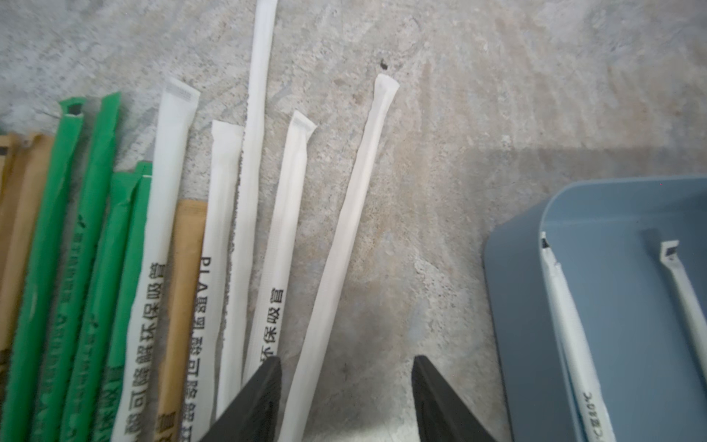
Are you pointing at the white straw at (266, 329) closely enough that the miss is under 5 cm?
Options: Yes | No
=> Yes
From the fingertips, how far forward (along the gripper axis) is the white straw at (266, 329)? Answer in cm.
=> 1.6 cm.
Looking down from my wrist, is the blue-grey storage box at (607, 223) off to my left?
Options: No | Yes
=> No
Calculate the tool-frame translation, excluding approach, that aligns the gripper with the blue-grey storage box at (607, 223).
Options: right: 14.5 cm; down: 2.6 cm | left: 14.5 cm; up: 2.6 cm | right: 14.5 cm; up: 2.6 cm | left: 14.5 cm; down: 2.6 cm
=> right: 14.5 cm; up: 2.6 cm
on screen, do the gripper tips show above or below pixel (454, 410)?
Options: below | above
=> above
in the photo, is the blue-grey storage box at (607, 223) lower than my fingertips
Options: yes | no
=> no
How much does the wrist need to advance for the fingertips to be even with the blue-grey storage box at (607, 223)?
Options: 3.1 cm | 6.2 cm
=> 6.2 cm
